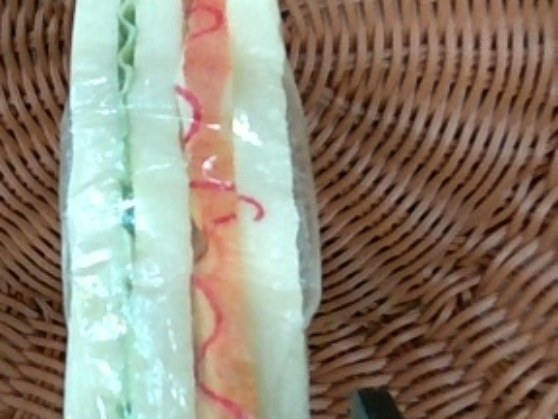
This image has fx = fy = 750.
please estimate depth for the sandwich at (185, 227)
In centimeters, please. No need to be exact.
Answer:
15
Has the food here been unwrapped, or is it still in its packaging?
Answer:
It is still covered in clear plastic wrapping.
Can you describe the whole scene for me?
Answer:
A sandwich with pale bread in clear plastic lies on a brown woven surface, running up the left half of the view. Between the bread are a thin green layer and an orange-pink layer, with red squiggly lines along it. A small dark object pokes in at the bottom edge.
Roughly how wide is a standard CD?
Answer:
A standard CD is about 12 centimetres across.
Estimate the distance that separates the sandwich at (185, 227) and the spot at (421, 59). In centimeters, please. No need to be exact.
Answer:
10
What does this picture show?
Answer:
It shows a close-up of a plastic-wrapped sandwich resting on a brown woven surface.
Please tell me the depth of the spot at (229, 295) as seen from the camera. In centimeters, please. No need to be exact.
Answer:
15
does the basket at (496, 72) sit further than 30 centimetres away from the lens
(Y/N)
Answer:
N
